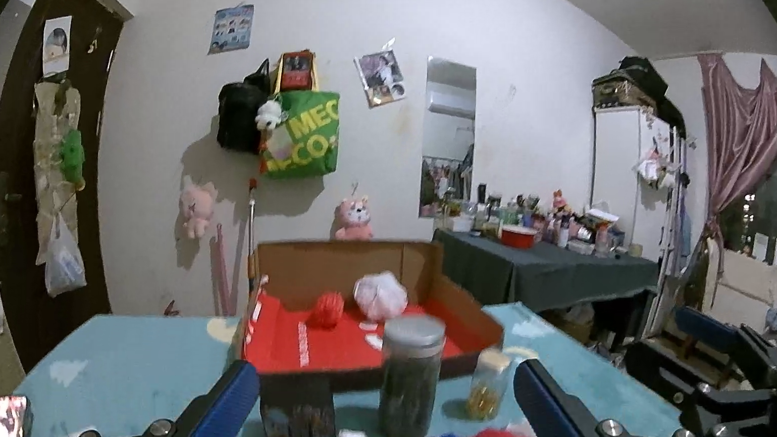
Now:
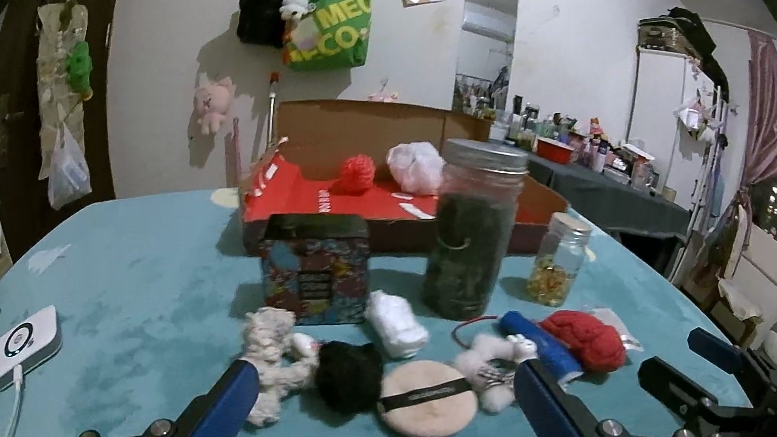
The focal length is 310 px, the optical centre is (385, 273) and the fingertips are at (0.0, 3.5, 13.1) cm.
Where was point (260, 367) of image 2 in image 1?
out of view
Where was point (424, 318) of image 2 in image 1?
out of view
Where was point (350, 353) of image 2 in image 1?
out of view
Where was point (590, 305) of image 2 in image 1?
[513, 419]
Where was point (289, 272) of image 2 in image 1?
[281, 424]
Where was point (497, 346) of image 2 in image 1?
out of view
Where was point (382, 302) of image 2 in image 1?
out of view
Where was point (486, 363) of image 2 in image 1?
out of view
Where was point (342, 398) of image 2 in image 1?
out of view
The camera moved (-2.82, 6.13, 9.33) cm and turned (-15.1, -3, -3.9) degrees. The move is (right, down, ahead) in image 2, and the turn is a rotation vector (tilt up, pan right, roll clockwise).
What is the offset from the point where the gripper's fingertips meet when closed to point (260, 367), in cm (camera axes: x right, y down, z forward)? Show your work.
Match in image 1: out of view, so can't triangulate
Depth by eye ≈ 13.8 cm
Right of the camera ≈ -6.1 cm
Down from the camera ≈ 4.6 cm
Offset = (right, down, depth) - fingertips = (-6.1, 4.6, 13.8) - (0.0, 3.5, 13.1) = (-6.1, 1.1, 0.7) cm
Between the fingers? no
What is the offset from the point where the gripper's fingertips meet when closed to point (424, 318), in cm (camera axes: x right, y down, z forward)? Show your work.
Match in image 1: out of view, so can't triangulate
Depth by eye ≈ 22.6 cm
Right of the camera = (x - centre x) * depth / focal length = (424 - 385) * 22.6 / 310 = 2.8 cm
Down from the camera = (y - centre y) * depth / focal length = (318 - 273) * 22.6 / 310 = 3.3 cm
Offset = (right, down, depth) - fingertips = (2.8, 3.3, 22.6) - (0.0, 3.5, 13.1) = (2.8, -0.2, 9.5) cm
Between the fingers? no
